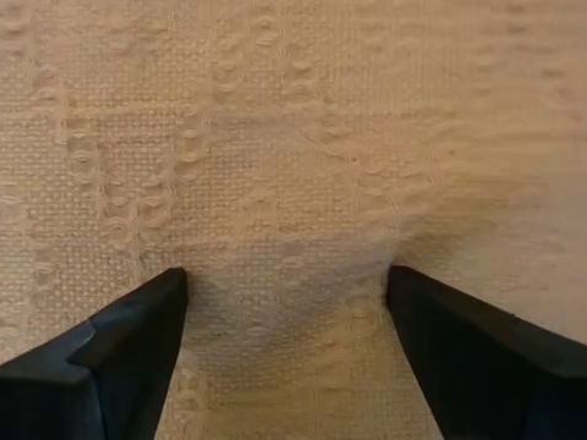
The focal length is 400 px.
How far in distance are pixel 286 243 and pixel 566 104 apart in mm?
81

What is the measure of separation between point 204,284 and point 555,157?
0.096m

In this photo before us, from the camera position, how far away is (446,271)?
0.355 ft

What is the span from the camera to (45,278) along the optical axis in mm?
96

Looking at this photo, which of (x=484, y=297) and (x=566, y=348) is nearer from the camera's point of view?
(x=566, y=348)

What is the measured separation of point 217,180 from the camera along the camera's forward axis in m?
0.100

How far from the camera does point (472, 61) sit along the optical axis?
10.6 centimetres

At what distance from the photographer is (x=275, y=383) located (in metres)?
0.104

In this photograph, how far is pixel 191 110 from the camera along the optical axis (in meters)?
0.098

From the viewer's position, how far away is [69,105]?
3.73 inches

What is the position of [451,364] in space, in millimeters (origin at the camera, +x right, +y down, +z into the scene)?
(31, 29, 82)

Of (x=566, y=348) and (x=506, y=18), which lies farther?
(x=506, y=18)

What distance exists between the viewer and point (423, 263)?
4.23 inches

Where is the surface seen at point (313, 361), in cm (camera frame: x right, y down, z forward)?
(0.5, 3.7, 10.5)

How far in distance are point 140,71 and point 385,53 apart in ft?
0.205

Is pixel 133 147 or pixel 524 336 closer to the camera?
pixel 524 336

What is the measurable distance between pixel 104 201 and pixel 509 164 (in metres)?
0.104

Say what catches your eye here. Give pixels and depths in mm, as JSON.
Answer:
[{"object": "cloth", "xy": [268, 136], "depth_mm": 101}]
